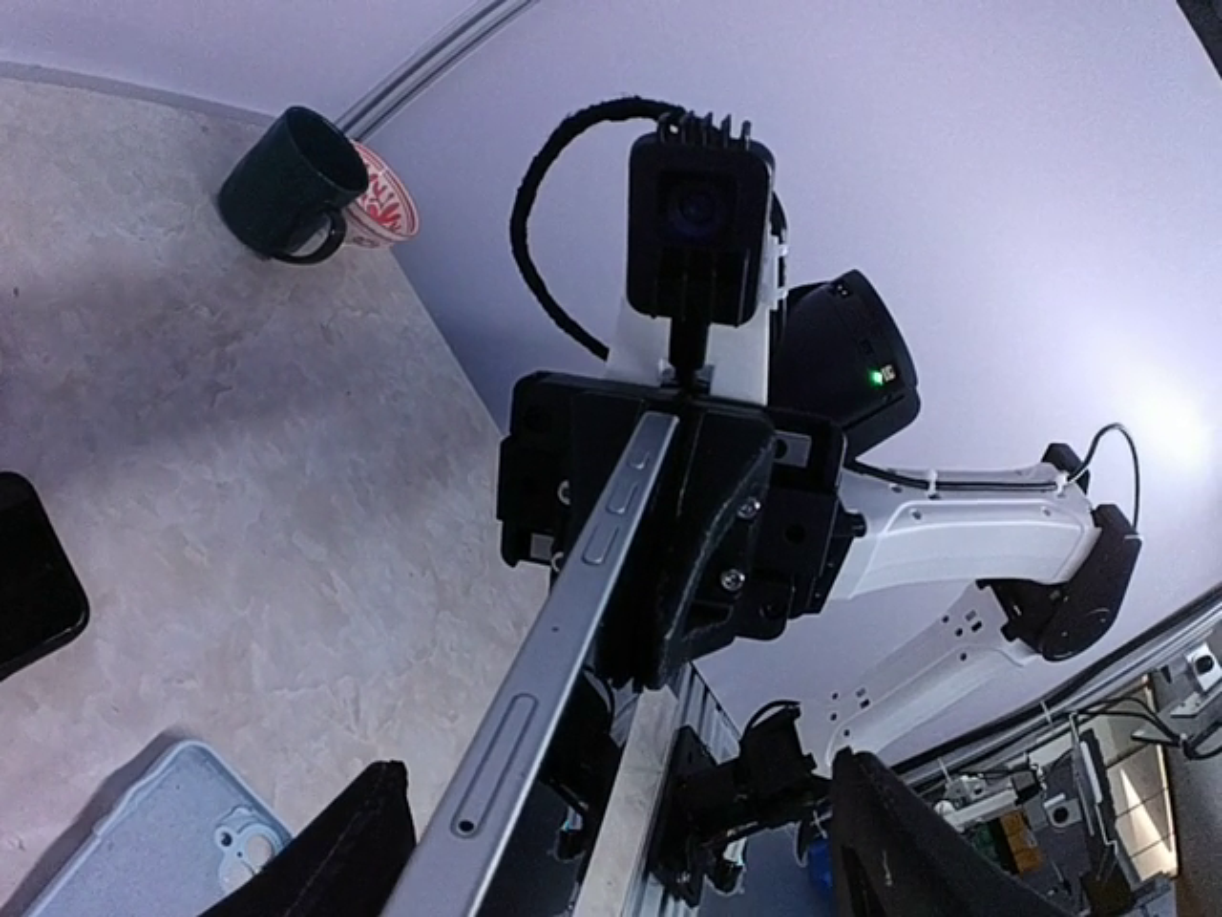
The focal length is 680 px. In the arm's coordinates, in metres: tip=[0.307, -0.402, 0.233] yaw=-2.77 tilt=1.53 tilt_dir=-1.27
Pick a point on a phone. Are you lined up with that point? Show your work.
Phone: pixel (44, 606)
Going straight down, the gripper lands at: (121, 911)
Gap right in the image: about -0.086 m
Gap up in the image: about 0.083 m
Image right, in the arm's axes = (cos(yaw), sin(yaw)) = (cos(-2.77), sin(-2.77)) = (-0.932, -0.363)
Image up, in the arm's axes = (-sin(yaw), cos(yaw)) = (0.363, -0.932)
Move = gap right * image right + gap up * image up = -0.086 * (-0.932, -0.363) + 0.083 * (0.363, -0.932) = (0.110, -0.046) m
Target = tip + move = (0.307, -0.402) + (0.110, -0.046) = (0.417, -0.448) m
Length of the move = sqrt(0.110^2 + (-0.046)^2) = 0.119 m
Lined up (within 0.02 m)? 0.119 >= 0.02, so no
